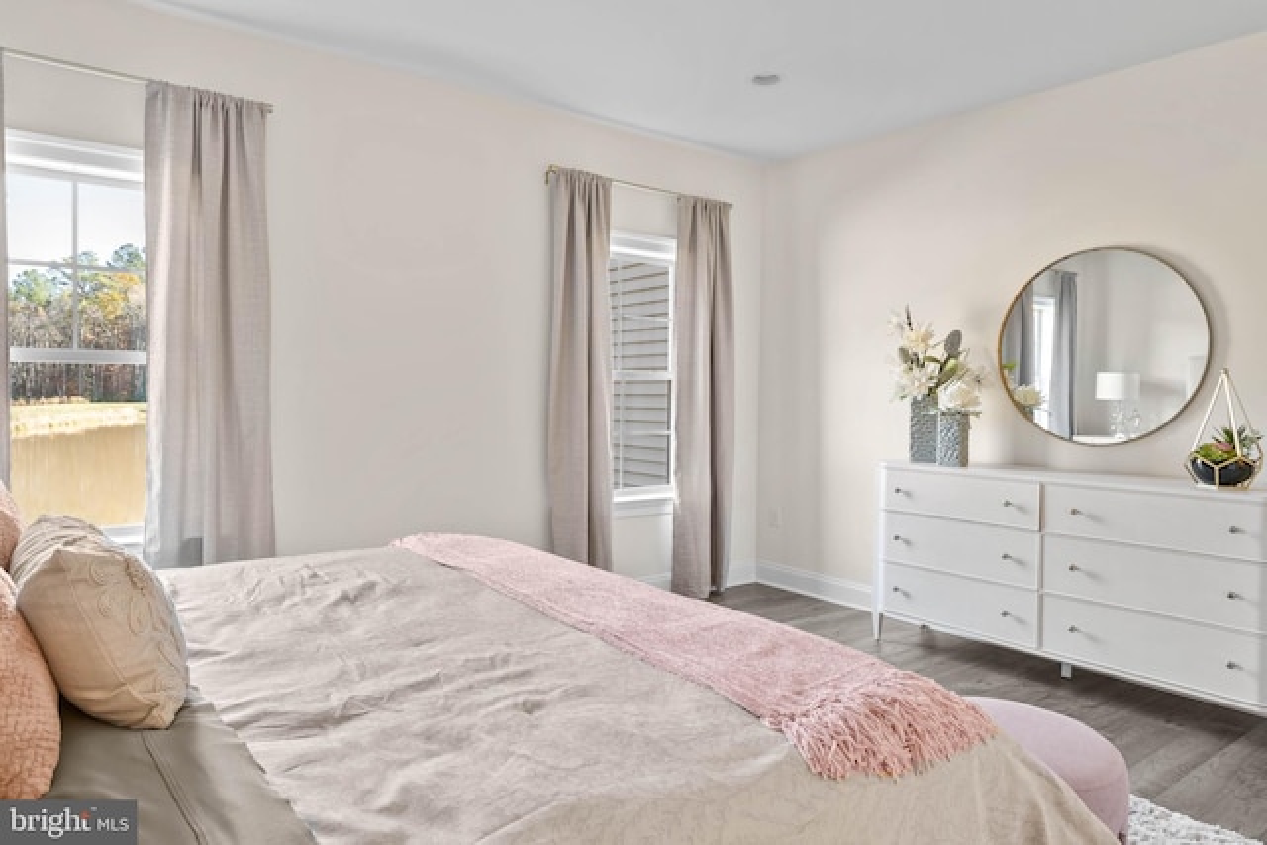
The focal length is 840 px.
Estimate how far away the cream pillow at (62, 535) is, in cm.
154.4
